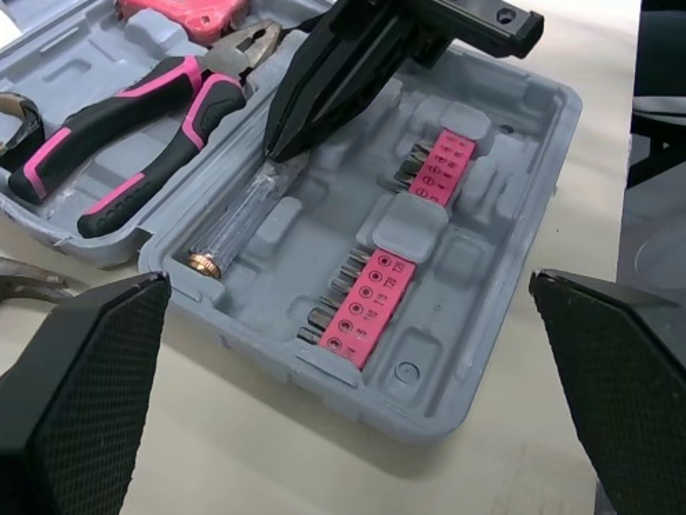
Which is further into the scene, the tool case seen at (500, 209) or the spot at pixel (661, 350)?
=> My answer is the tool case seen at (500, 209).
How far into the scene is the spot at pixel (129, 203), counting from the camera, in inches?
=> It's 7.8 in away.
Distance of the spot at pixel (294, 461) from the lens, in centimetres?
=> It's roughly 16.6 cm from the lens.
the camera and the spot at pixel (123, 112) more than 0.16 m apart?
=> yes
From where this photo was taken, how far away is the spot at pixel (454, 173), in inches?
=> Roughly 8.8 in from the viewpoint.
